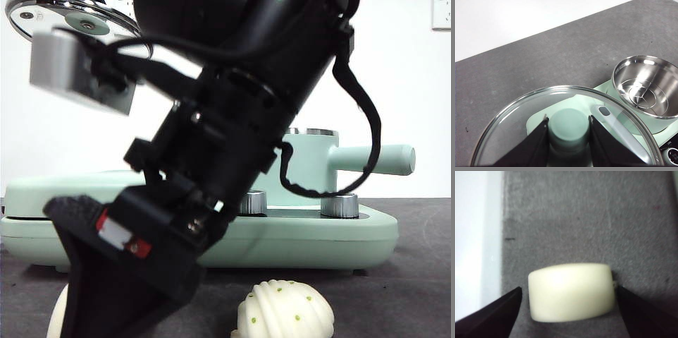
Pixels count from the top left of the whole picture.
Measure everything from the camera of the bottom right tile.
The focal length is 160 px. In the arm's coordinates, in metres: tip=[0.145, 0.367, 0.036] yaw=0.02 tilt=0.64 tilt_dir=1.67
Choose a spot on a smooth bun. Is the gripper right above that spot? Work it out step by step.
Smooth bun: pixel (571, 291)
Going straight down, the gripper lands at: (570, 291)
Gap right in the image ≈ 0.002 m
Gap up in the image ≈ 0.000 m
Image right, in the arm's axes = (cos(yaw), sin(yaw)) = (cos(0.02), sin(0.02)) = (1.000, 0.020)
Image up, in the arm's axes = (-sin(yaw), cos(yaw)) = (-0.020, 1.000)
Move = gap right × image right + gap up × image up = 0.002 × (1.000, 0.020) + 0.000 × (-0.020, 1.000) = (0.002, 0.000) m
New position = tip + move = (0.145, 0.367) + (0.002, 0.000) = (0.147, 0.367) m
Length of the move = √(0.002² + 0.000²) = 0.002 m
Lined up (within 0.02 m)? 0.002 < 0.02, so yes
